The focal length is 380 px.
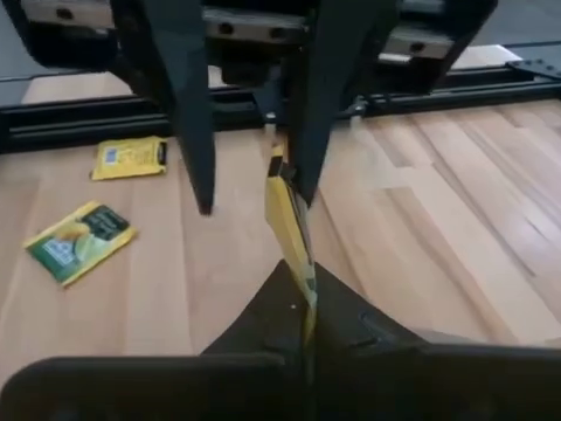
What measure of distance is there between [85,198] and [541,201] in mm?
452

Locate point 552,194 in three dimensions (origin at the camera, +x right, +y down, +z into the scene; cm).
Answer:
(27.7, -1.6, 39.9)

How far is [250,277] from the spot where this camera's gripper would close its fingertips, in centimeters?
20.2

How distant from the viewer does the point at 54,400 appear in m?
0.034

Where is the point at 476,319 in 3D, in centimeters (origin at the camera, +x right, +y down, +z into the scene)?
(14.7, 8.2, 29.1)

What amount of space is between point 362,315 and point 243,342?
0.97 inches

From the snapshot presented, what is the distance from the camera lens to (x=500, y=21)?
322.9 centimetres

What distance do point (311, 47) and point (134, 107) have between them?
1.229 ft

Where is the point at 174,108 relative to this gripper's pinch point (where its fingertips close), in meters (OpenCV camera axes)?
(-0.038, -0.052, 0.009)

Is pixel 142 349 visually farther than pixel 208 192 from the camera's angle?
Yes

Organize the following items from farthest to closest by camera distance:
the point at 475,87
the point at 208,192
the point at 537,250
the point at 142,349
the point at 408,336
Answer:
the point at 475,87
the point at 537,250
the point at 142,349
the point at 208,192
the point at 408,336

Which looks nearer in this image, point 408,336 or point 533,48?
point 408,336

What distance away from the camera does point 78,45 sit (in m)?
0.156

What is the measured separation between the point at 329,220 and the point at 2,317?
0.902 feet

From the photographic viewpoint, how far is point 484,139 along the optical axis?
46.5 centimetres

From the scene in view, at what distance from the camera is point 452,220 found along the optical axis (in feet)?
1.199

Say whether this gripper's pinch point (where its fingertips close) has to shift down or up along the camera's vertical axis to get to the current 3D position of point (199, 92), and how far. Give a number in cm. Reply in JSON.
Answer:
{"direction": "up", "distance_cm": 5.7}

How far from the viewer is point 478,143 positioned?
1.504 feet

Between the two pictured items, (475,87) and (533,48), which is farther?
(533,48)

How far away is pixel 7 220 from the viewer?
0.335 m

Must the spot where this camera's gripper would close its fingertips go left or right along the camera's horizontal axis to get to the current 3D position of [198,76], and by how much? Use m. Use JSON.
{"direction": "left", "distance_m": 0.031}

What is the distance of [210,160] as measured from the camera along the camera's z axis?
0.117 m

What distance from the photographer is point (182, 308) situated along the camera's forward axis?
0.283 m

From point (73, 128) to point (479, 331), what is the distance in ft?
1.452

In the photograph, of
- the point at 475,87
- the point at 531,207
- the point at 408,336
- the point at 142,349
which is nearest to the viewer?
the point at 408,336

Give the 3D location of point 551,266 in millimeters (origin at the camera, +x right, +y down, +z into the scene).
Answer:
(230, 47, 333)

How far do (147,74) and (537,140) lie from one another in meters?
0.491
